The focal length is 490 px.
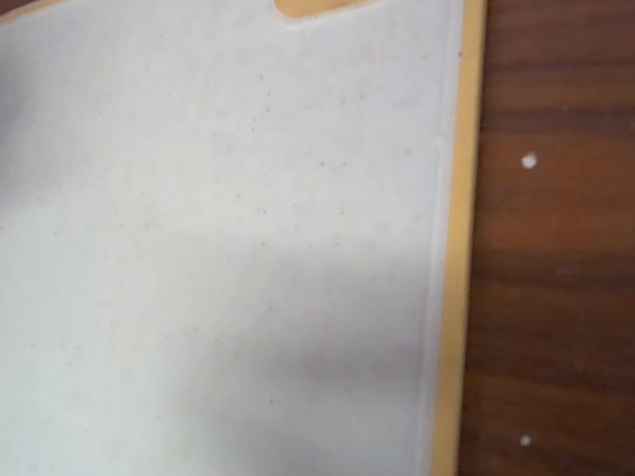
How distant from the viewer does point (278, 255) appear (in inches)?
5.26

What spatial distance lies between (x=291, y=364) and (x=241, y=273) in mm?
28

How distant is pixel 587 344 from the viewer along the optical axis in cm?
10.5

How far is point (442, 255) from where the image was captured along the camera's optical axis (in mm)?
117

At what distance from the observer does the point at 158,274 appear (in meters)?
0.148

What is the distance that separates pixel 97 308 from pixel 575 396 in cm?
13.4

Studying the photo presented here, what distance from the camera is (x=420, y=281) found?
117 millimetres

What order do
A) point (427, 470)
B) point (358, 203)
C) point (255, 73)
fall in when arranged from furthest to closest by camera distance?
1. point (255, 73)
2. point (358, 203)
3. point (427, 470)

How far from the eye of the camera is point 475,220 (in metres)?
0.120

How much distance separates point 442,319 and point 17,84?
196 mm

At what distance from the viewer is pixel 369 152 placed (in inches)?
5.11

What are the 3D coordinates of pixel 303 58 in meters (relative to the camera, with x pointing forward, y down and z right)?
(0.144, -0.047, -0.005)

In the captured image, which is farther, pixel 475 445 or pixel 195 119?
pixel 195 119

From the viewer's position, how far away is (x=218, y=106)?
15.3cm

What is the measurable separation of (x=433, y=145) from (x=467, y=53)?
0.070 feet

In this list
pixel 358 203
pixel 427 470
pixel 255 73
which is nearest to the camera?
pixel 427 470

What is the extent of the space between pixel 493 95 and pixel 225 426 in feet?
0.333

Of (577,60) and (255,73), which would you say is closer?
(577,60)

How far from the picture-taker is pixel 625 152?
0.111 metres

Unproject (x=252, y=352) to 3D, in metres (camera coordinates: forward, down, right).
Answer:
(0.131, 0.029, -0.018)

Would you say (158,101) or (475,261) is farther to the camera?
(158,101)

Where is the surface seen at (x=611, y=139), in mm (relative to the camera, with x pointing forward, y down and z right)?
(112, -18, 58)

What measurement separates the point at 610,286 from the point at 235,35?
118 millimetres
